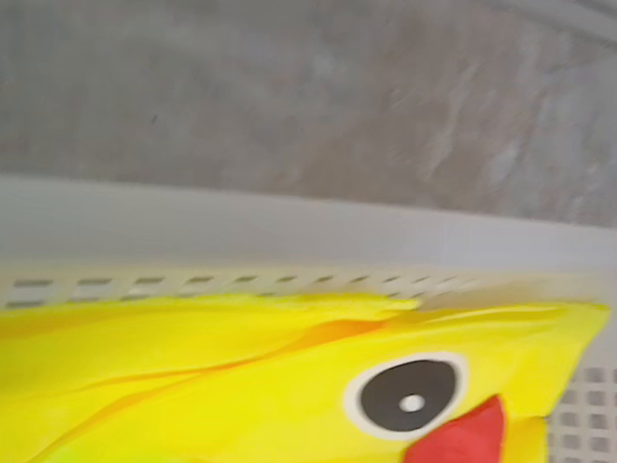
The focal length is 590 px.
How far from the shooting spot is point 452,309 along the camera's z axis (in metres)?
0.188

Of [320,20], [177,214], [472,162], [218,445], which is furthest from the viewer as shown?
[472,162]

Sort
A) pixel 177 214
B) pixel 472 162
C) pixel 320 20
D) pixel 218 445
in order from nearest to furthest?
pixel 177 214 < pixel 218 445 < pixel 320 20 < pixel 472 162

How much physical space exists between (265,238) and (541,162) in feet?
0.787

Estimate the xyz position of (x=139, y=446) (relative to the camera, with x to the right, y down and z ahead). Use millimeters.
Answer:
(-47, 59, 176)

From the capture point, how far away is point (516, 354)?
0.221 m

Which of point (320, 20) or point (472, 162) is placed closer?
point (320, 20)

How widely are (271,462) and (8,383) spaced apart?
8.7 cm

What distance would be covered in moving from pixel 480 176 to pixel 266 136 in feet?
0.395

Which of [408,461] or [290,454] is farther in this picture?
[408,461]

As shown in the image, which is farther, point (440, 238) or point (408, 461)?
point (408, 461)

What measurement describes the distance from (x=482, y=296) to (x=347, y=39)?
0.132 meters

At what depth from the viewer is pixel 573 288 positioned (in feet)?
0.661

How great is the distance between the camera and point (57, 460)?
0.166m

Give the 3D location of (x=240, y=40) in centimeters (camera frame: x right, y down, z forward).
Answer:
(-2.4, -6.9, 24.0)

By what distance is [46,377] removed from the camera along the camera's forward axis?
0.491ft

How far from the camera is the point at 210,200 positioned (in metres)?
0.126

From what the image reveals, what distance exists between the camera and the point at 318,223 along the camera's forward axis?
13.8 cm

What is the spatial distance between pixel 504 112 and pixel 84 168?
8.33 inches

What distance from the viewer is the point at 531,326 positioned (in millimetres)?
206

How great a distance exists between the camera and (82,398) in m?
0.159

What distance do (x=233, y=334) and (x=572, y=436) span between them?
20.3cm

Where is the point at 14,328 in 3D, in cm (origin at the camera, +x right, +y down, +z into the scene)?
(-6.3, 2.1, 14.0)
